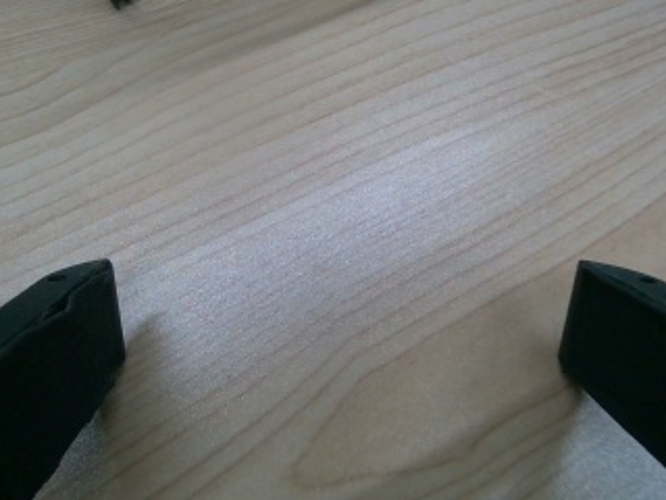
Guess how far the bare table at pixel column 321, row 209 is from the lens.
11.5 centimetres

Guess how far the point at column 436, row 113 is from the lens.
13.2 centimetres

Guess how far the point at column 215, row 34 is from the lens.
14.0 centimetres

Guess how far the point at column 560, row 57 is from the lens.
14.6 centimetres

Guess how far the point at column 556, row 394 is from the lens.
10.0 centimetres

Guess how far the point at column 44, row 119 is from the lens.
12.1 centimetres

